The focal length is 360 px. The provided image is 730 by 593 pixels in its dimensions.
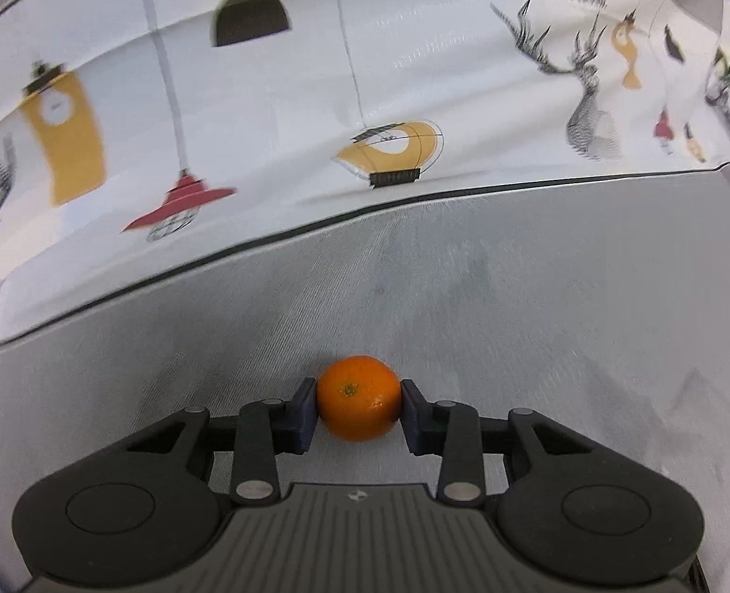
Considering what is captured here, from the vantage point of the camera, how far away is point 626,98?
0.947 feet

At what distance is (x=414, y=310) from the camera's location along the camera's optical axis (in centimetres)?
19.1

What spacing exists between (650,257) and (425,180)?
0.731 ft

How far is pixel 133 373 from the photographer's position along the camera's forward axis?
156 mm

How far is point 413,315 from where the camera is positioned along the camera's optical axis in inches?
7.51

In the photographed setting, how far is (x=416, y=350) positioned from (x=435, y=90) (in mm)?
189

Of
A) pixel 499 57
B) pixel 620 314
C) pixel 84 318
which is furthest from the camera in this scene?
pixel 499 57

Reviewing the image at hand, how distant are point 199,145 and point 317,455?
217 millimetres

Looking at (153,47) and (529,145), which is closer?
(153,47)

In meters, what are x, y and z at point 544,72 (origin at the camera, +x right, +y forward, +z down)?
(0.161, 0.241, -0.201)

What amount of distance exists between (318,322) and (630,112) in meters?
0.439

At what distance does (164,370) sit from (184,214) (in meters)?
0.095

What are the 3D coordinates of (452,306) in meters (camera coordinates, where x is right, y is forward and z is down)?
(0.049, 0.195, 0.006)

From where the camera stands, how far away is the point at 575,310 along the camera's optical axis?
0.205m

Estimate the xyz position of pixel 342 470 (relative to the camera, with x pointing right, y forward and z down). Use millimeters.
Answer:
(-11, 158, 85)

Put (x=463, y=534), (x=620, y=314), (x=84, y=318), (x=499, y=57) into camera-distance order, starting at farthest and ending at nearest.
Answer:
(x=499, y=57) → (x=620, y=314) → (x=84, y=318) → (x=463, y=534)

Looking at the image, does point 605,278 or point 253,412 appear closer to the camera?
point 253,412

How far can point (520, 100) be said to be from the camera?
8.91 inches

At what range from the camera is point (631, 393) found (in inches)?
7.20

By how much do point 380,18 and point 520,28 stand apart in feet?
0.423

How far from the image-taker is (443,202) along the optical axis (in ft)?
0.703

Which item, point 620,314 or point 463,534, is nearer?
point 463,534

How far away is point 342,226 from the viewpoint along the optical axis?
0.187 m
